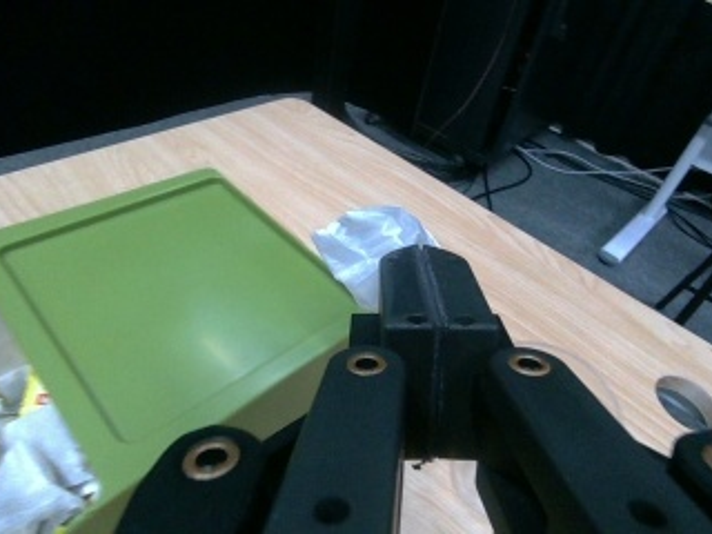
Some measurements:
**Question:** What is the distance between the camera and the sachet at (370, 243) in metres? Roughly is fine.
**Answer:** 0.16 m

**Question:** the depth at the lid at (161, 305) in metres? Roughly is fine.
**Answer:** 0.20 m

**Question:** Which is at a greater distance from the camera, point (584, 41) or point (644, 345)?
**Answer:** point (584, 41)

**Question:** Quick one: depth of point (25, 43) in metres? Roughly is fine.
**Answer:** 1.12 m

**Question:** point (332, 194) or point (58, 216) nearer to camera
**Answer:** point (58, 216)

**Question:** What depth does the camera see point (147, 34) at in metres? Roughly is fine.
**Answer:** 1.29 m

